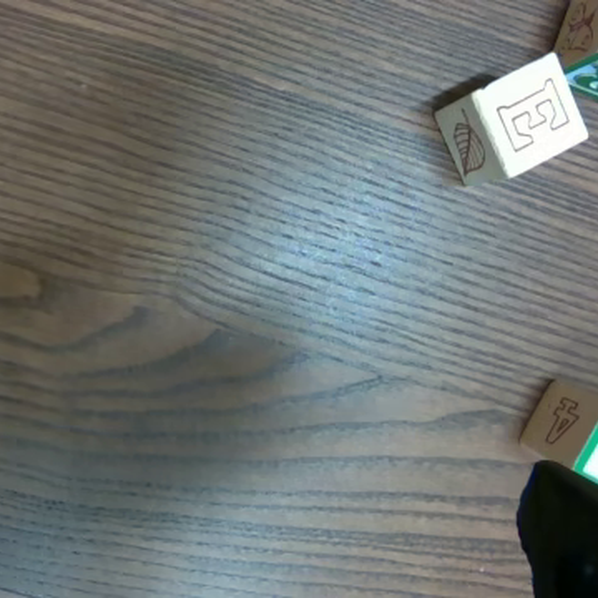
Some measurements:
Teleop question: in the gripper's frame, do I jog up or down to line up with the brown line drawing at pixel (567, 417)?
Down.
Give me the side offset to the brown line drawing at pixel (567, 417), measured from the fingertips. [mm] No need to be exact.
124 millimetres to the right.
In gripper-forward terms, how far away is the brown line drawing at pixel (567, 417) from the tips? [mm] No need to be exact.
87 millimetres.
